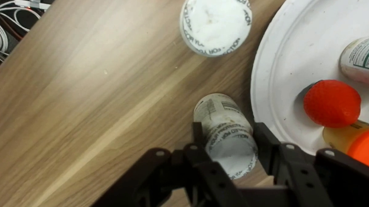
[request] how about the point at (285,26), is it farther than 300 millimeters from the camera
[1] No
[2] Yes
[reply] [1] No
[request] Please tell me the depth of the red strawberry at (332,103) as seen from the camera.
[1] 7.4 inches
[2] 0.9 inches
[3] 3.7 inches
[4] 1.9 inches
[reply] [1] 7.4 inches
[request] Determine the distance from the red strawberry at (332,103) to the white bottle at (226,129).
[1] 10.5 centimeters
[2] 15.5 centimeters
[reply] [1] 10.5 centimeters
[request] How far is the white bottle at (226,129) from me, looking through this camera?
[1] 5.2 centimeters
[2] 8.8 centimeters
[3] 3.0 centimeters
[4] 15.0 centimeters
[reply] [4] 15.0 centimeters
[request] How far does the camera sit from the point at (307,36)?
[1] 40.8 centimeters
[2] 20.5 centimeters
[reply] [2] 20.5 centimeters
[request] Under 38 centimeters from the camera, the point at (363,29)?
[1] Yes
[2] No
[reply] [1] Yes
